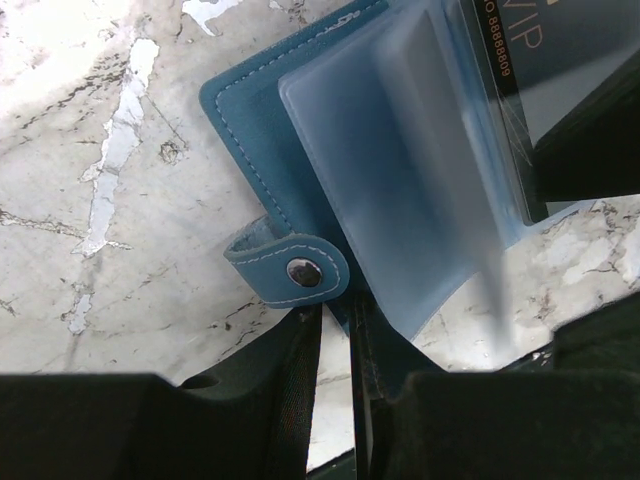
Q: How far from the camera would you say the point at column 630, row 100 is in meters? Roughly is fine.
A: 0.08
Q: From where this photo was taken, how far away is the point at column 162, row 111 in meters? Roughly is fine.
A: 0.12
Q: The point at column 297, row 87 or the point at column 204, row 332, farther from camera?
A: point at column 204, row 332
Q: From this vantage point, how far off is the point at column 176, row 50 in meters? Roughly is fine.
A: 0.12
